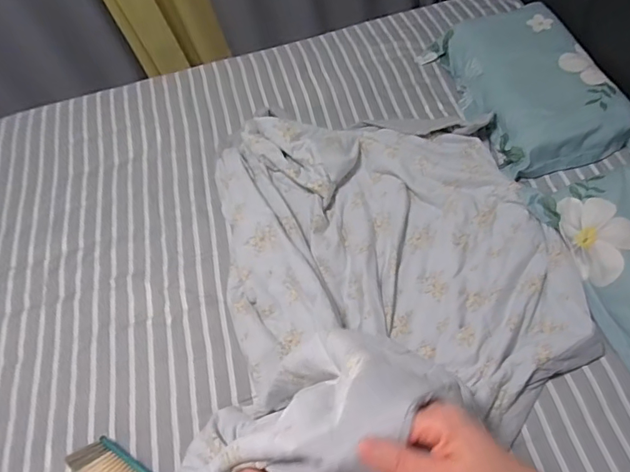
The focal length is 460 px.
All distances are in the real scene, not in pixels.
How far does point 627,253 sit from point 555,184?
33.7 centimetres

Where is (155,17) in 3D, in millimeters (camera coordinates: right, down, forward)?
(-660, -930, 2276)

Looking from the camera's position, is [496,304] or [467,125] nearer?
[496,304]

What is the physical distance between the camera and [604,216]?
995mm

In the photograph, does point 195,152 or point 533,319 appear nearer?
point 533,319

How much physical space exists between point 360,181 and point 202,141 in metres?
0.536

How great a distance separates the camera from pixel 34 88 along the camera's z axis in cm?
232.1

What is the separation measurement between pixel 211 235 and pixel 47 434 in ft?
1.903

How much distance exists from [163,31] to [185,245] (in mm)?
1396

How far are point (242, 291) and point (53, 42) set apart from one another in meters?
1.674

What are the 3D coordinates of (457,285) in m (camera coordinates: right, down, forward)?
(0.343, 0.119, 1.070)

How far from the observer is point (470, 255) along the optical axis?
112.5 centimetres

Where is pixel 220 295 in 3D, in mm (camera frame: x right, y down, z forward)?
(-226, 152, 1201)

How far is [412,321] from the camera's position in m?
1.046

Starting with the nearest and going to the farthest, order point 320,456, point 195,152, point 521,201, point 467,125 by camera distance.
point 320,456
point 521,201
point 467,125
point 195,152

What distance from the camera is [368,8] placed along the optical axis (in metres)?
2.433

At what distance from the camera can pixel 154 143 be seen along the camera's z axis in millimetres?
1585

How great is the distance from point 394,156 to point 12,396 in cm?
108.4

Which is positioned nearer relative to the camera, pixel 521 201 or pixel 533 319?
pixel 533 319

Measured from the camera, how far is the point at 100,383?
44.12 inches

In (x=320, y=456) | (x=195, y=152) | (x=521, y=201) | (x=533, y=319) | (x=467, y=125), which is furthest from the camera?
(x=195, y=152)

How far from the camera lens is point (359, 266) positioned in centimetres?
111.5

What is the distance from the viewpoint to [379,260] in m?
1.174
